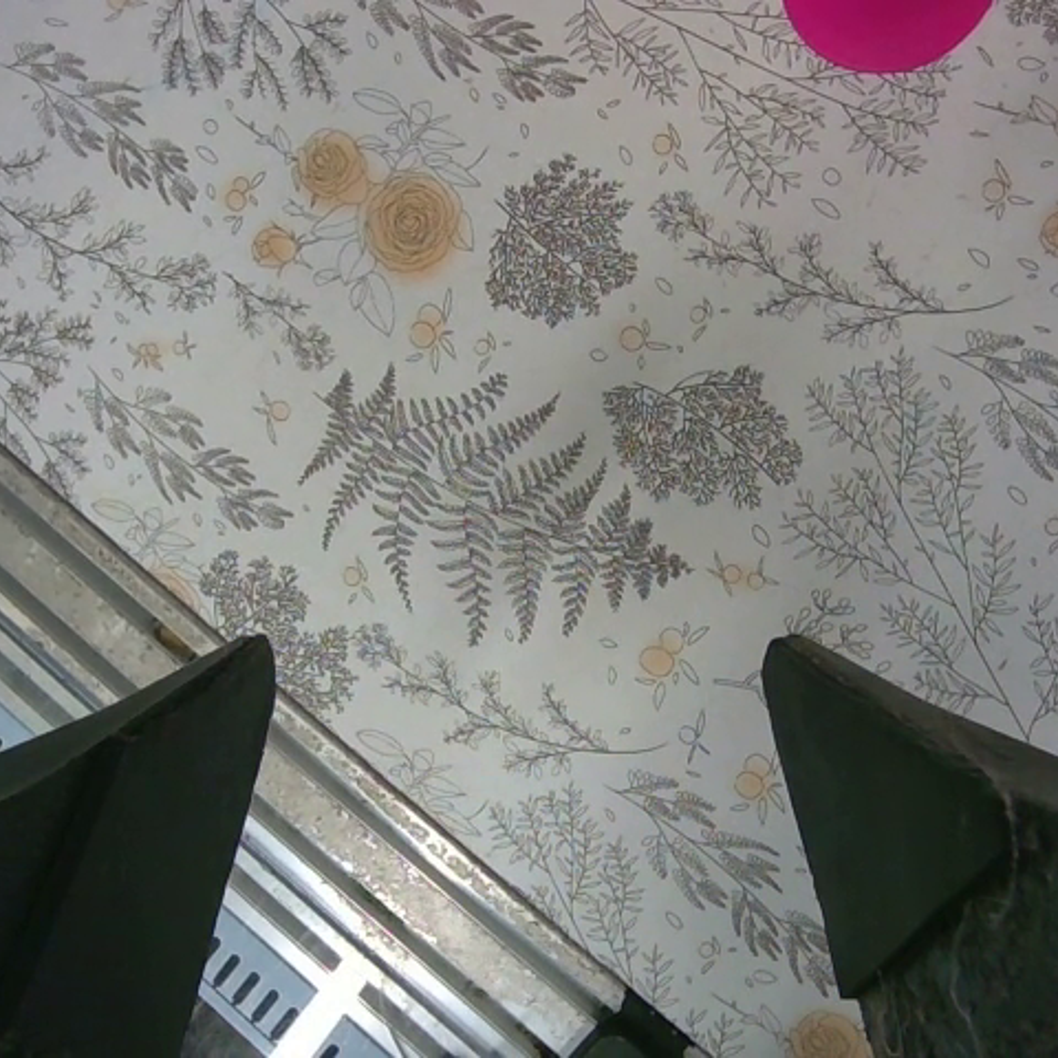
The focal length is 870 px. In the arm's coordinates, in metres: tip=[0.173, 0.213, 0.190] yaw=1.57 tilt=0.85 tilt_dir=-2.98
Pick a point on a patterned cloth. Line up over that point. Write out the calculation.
Patterned cloth: at (527, 358)
Where the gripper would land: (615, 571)
Offset right in the picture ≈ -0.034 m
Offset up in the picture ≈ 0.082 m
Picture right, in the arm's axes = (cos(yaw), sin(yaw)) = (cos(1.57), sin(1.57)) = (0.001, 1.000)
Picture up, in the arm's axes = (-sin(yaw), cos(yaw)) = (-1.000, 0.001)
Move = offset right · picture right + offset up · picture up = -0.034 · (0.001, 1.000) + 0.082 · (-1.000, 0.001) = (-0.082, -0.034) m
Goal = tip + move = (0.173, 0.213) + (-0.082, -0.034) = (0.091, 0.179) m
Length of the move = √((-0.082)² + (-0.034)²) = 0.089 m
Lined up already (within 0.02 m)? 0.089 ≥ 0.02, so no
